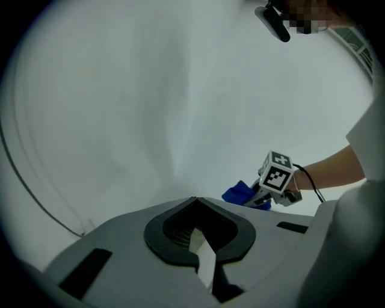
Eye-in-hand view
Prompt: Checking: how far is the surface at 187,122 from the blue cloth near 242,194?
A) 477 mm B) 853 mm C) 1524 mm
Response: A)

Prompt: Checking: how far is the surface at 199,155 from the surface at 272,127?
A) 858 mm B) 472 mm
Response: B)

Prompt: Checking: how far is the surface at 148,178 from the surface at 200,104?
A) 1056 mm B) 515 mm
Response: B)

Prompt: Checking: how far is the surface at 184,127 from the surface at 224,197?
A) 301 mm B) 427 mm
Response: B)

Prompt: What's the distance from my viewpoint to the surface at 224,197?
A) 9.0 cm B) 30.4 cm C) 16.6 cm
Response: B)

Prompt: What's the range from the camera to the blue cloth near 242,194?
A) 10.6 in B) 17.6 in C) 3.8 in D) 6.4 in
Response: A)

